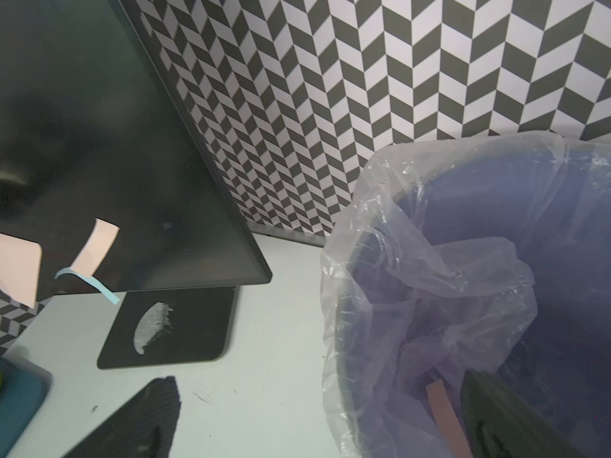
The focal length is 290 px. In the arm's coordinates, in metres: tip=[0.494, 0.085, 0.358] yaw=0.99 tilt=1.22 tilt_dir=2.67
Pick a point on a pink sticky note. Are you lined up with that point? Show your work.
Pink sticky note: at (13, 255)
Spot straight below the gripper: (334, 425)
Error right in the picture ~ -0.351 m
Error up in the picture ~ 0.162 m
Picture right, in the arm's axes = (cos(yaw), sin(yaw)) = (cos(0.99), sin(0.99)) = (0.549, 0.836)
Picture up, in the arm's axes = (-sin(yaw), cos(yaw)) = (-0.836, 0.549)
Move = error right * picture right + error up * picture up = -0.351 * (0.549, 0.836) + 0.162 * (-0.836, 0.549) = (-0.328, -0.204) m
New position = tip + move = (0.494, 0.085) + (-0.328, -0.204) = (0.166, -0.119) m
Length of the move = sqrt((-0.328)**2 + (-0.204)**2) = 0.386 m
Lined up (within 0.02 m)? 0.386 >= 0.02, so no
